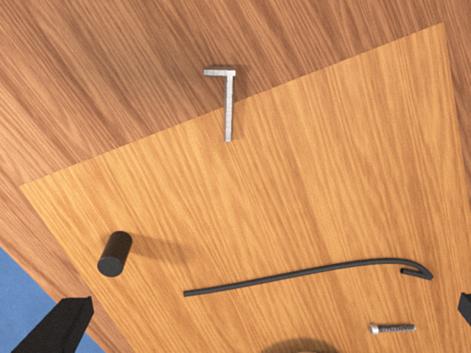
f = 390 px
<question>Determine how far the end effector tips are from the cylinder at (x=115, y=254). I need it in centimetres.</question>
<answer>approximately 30.5cm</answer>
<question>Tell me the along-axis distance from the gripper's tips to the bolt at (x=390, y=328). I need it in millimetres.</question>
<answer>approximately 292mm</answer>
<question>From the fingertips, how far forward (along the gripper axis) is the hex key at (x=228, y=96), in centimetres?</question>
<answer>approximately 26.9cm</answer>
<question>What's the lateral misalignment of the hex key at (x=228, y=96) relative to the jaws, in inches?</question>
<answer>left 0.7in</answer>
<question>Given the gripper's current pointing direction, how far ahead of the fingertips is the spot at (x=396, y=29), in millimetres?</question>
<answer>approximately 281mm</answer>
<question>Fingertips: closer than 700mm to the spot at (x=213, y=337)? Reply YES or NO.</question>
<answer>YES</answer>
